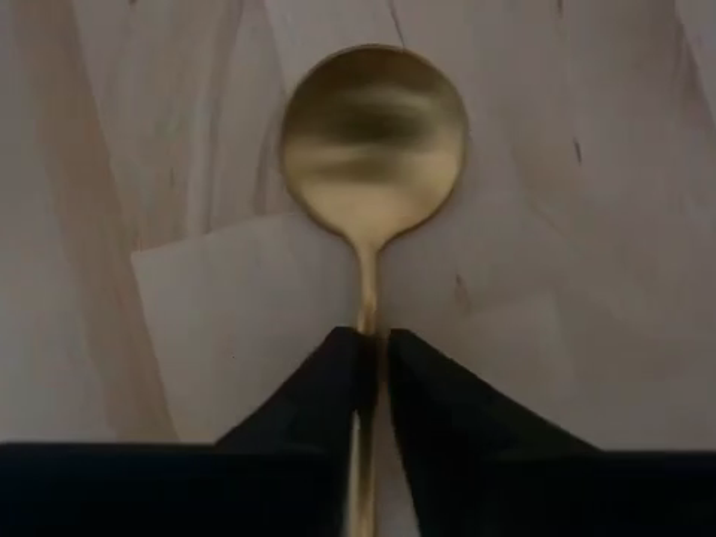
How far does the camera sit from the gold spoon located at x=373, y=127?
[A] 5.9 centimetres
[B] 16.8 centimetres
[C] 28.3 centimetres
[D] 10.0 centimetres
[D] 10.0 centimetres

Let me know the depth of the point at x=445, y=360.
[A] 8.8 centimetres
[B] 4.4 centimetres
[A] 8.8 centimetres

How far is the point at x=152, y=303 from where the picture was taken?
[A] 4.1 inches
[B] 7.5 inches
[A] 4.1 inches

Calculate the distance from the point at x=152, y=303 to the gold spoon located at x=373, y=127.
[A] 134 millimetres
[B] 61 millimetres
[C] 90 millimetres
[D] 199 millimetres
[B] 61 millimetres

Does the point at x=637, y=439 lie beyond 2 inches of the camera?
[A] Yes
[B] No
[A] Yes

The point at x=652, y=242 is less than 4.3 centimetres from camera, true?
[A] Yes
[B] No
[B] No

